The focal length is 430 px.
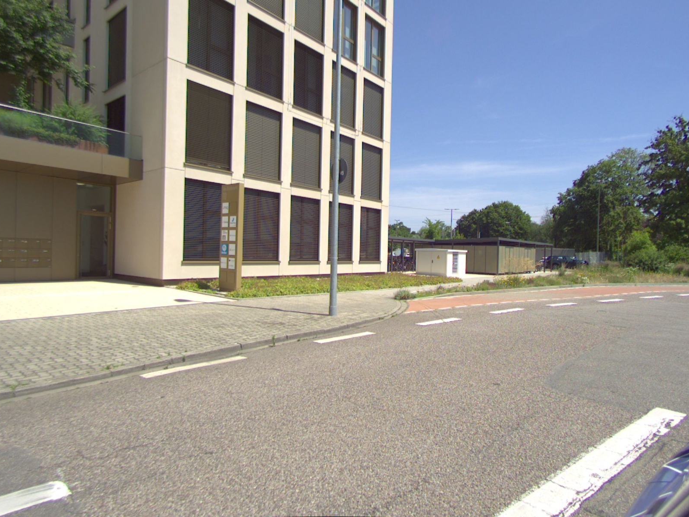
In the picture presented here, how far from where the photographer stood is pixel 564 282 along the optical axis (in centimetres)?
2192

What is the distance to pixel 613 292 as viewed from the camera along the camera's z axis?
17.6 m

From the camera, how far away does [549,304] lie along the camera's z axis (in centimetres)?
1297

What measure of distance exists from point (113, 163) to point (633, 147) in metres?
72.4

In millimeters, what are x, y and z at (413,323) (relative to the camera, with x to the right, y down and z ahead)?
(1514, 1374, 9497)

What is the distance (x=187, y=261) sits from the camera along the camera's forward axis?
15712 mm

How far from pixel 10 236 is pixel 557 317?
695 inches

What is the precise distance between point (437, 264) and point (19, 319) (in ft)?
81.6

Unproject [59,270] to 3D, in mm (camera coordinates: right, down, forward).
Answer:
(-10901, 442, 16053)

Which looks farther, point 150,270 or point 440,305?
point 150,270

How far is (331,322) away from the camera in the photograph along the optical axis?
896cm

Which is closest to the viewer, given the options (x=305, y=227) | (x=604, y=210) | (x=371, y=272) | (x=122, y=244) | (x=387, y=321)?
(x=387, y=321)

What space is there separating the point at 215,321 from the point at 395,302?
6267 mm

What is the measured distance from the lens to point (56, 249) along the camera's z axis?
627 inches

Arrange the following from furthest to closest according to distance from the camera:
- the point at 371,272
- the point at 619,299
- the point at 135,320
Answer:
the point at 371,272 > the point at 619,299 > the point at 135,320

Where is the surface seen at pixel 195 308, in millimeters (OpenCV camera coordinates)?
(-3638, 1168, 10358)

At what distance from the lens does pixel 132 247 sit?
649 inches

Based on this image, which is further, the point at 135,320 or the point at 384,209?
the point at 384,209

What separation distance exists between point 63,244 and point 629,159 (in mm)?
75684

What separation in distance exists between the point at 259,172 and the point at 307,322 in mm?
11099

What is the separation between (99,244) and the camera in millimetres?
18591

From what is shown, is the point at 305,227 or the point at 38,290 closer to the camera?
the point at 38,290

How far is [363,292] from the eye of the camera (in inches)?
642
